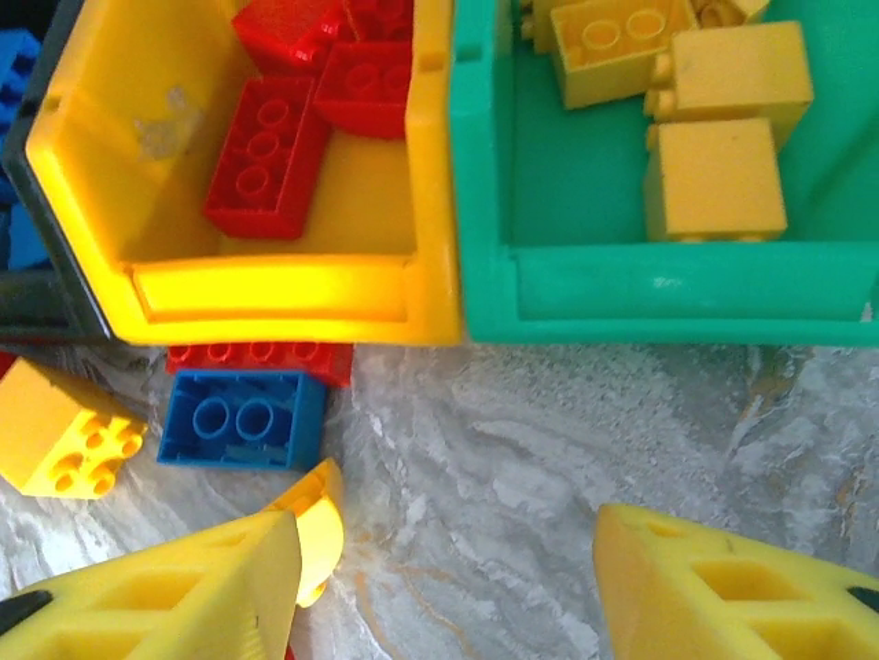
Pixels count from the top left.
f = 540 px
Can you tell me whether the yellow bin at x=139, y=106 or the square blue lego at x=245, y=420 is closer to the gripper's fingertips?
The square blue lego

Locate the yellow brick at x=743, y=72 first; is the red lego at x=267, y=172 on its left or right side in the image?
Left

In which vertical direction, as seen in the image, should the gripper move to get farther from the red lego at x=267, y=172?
Down

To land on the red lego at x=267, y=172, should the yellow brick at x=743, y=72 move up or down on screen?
Down

